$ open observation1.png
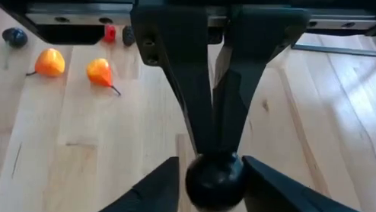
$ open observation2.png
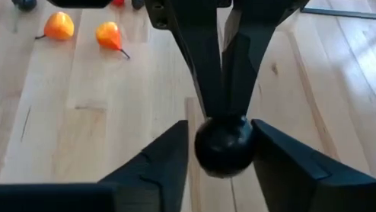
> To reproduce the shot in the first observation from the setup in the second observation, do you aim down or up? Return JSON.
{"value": "up"}
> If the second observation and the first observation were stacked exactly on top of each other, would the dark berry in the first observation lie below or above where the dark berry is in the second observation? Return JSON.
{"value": "below"}
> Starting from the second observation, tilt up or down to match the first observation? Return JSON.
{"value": "up"}
